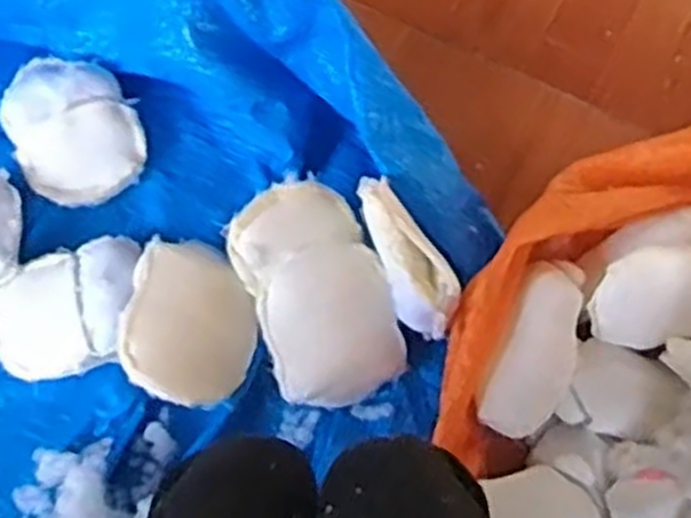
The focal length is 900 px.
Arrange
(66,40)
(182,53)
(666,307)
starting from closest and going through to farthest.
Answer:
(666,307)
(182,53)
(66,40)

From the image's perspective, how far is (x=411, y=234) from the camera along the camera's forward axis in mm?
935

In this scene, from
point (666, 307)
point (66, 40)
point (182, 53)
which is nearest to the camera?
point (666, 307)

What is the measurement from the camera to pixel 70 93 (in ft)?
3.654

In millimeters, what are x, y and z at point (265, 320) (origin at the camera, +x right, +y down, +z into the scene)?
(-83, 65, 952)

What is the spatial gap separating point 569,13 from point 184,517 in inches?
35.10

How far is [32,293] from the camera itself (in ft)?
3.416

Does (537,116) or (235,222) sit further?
(537,116)

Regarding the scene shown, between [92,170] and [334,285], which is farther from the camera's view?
[92,170]

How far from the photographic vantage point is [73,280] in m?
1.030

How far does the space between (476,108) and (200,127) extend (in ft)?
1.152

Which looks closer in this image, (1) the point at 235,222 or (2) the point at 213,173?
(1) the point at 235,222

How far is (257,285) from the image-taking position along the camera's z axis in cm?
96.6

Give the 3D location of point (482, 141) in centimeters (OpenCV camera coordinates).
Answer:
(17.5, -15.1, 114.0)

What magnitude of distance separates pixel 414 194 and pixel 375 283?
0.108 m

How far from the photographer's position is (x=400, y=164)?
99.5 cm

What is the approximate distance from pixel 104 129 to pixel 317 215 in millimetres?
307

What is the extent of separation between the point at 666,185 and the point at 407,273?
1.063 ft

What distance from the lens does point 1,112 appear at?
1.129m

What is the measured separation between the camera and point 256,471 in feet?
2.058

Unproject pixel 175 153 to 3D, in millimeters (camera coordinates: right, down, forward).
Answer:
(-212, -132, 1141)

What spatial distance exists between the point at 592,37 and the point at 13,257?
2.592 feet

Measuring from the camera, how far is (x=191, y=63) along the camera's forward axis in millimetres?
1067
